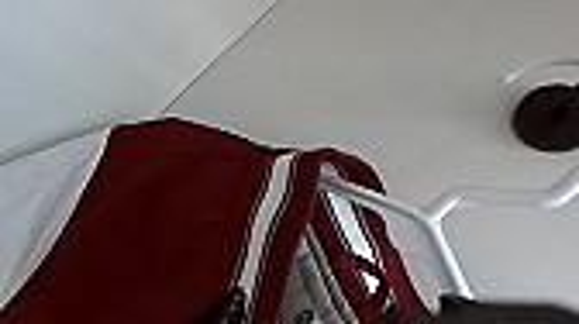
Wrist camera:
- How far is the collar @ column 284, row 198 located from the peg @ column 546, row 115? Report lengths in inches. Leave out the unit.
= 7.0
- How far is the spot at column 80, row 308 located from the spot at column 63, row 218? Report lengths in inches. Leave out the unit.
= 3.0
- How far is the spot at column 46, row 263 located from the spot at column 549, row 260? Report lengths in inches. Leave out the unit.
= 14.0
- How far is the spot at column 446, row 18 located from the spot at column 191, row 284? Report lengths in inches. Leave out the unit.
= 10.8
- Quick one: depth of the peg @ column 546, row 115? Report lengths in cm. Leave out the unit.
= 19.7
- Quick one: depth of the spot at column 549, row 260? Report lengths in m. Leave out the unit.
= 0.182
